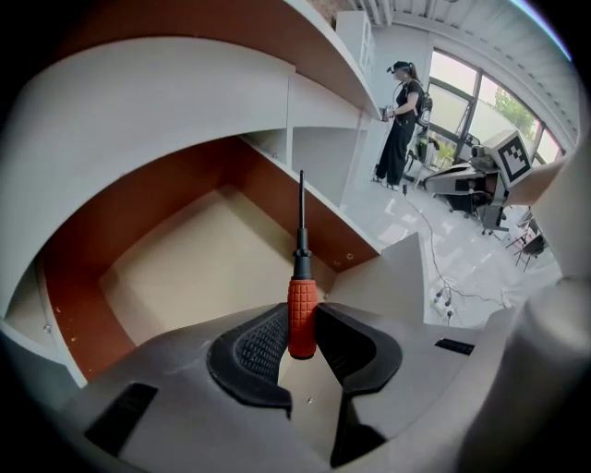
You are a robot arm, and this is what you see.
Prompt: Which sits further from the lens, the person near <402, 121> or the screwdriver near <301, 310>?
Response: the person

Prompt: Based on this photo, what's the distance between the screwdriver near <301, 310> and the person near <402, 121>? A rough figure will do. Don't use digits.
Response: one hundred ninety-eight centimetres

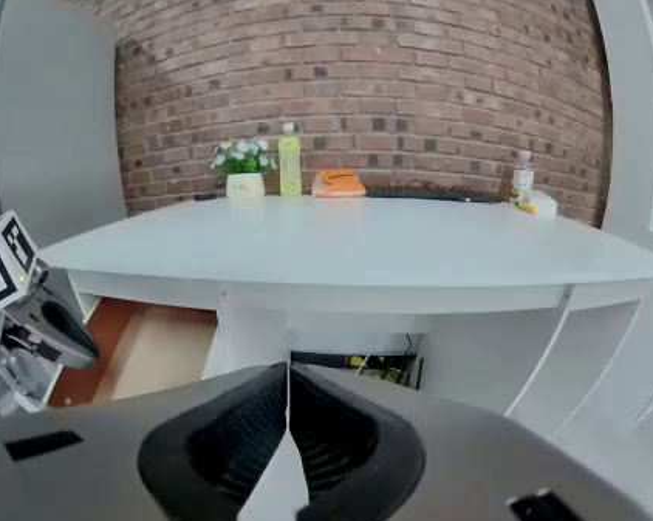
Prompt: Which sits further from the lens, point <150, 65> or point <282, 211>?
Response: point <150, 65>

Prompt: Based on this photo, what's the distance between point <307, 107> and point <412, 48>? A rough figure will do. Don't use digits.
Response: forty-one centimetres

